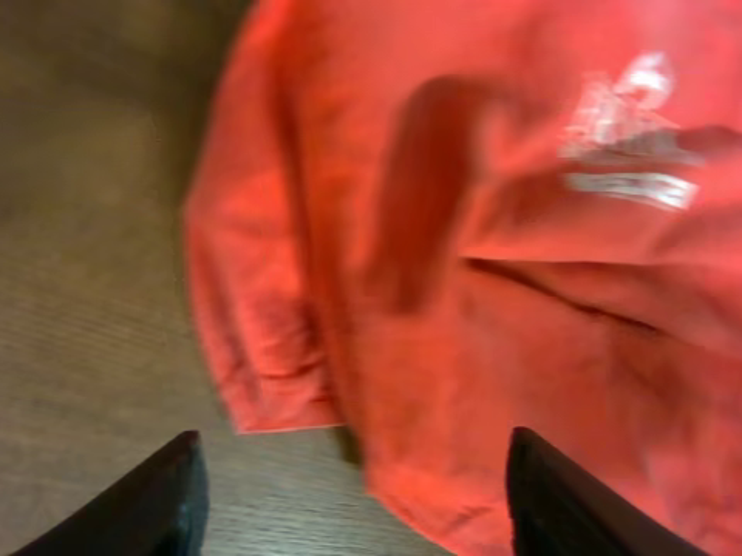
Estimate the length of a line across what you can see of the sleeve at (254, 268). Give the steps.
Physical size: about 11.7 cm
Edges: (231, 58), (272, 430)
Apparent size = sqrt((272 - 231)^2 + (430 - 58)^2) = 374 px
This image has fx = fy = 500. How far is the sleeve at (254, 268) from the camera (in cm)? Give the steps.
Depth = focal length * physical size / apparent size = 500 * 11.7 / 374 = 15.6 cm
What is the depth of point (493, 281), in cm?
22.1
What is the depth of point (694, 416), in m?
0.307
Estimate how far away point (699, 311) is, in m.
0.296
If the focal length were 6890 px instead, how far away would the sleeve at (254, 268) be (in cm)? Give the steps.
Depth = focal length * physical size / apparent size = 6890 * 11.7 / 374 = 215.5 cm
